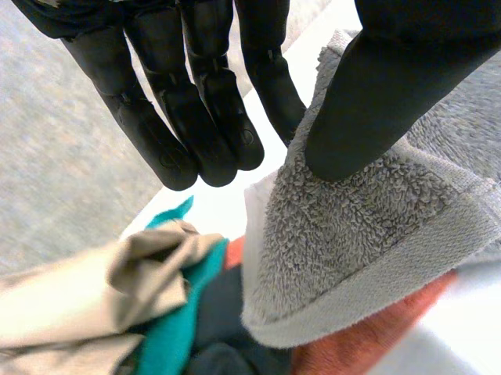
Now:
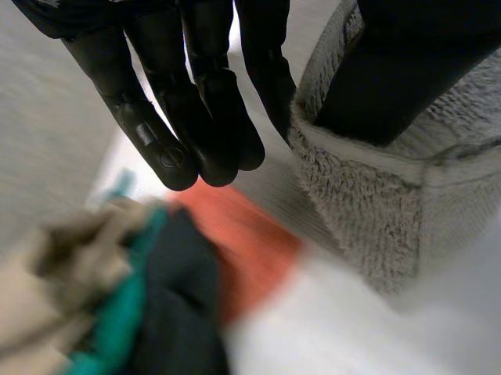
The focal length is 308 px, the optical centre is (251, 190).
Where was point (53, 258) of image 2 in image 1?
[124, 268]
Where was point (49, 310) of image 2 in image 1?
[109, 321]
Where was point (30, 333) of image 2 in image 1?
[81, 337]
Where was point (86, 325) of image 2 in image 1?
[130, 346]
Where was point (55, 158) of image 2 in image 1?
[130, 161]
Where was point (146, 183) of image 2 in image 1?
[208, 213]
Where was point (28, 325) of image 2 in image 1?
[84, 328]
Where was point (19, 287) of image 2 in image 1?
[92, 290]
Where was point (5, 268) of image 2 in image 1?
[85, 265]
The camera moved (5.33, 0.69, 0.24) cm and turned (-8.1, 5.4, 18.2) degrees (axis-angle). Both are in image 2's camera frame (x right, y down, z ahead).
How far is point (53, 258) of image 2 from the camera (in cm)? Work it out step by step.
Same point in image 1: (124, 268)
Lens distortion: small
Without the rotation = (124, 268) rotated by (8.1, -5.4, -18.2) degrees = (119, 266)
Shift in x = 119 - 53 = 66 px
Pixels from centre = 119 - 251 = -132 px
Depth = (focal length · move right - pixels from centre · move ahead) / shift = (308 · 5.33 - (-132) · 0.24) / 66 = (1641.64 - (-31.68)) / 66 = 1673.32 / 66 = 25.4 cm
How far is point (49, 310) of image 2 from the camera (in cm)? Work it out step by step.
Same point in image 1: (109, 321)
Lens distortion: small
Without the rotation = (109, 321) rotated by (8.1, -5.4, -18.2) degrees = (124, 318)
Shift in x = 124 - 49 = 75 px
Pixels from centre = 124 - 251 = -127 px
Depth = (focal length · move right - pixels from centre · move ahead) / shift = (308 · 5.33 - (-127) · 0.24) / 75 = (1641.64 - (-30.48)) / 75 = 1672.12 / 75 = 22.3 cm
